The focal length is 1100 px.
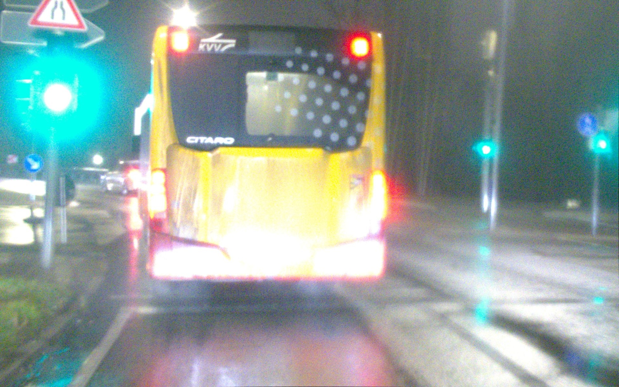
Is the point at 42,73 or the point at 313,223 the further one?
the point at 42,73

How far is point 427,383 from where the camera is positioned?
8.07 meters

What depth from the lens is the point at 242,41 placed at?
36.2 ft

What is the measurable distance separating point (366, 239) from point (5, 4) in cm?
754

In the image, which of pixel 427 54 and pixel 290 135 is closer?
pixel 290 135

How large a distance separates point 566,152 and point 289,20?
816 inches

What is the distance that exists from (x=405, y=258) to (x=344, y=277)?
2.13 feet

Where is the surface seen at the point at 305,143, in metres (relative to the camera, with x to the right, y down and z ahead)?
(-0.02, -0.46, 11.05)

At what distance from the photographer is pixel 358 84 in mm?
11097

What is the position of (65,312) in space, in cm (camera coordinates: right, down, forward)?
(-245, 124, 1120)

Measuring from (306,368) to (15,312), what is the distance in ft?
9.50

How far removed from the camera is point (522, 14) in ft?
94.6

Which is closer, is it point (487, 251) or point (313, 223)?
point (313, 223)

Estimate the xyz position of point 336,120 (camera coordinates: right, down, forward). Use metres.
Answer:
(0.29, -0.69, 11.12)

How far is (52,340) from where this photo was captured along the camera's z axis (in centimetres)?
958

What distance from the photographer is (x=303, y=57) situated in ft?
36.2

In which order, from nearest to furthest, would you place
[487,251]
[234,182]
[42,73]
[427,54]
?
[234,182], [42,73], [487,251], [427,54]

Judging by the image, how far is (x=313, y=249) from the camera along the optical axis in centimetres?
1112

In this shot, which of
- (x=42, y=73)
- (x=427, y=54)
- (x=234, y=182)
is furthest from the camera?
(x=427, y=54)

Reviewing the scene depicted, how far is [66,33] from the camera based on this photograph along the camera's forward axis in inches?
637

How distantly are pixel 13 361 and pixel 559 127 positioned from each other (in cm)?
2406

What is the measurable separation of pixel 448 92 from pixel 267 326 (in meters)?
47.6

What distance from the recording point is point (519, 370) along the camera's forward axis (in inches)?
334
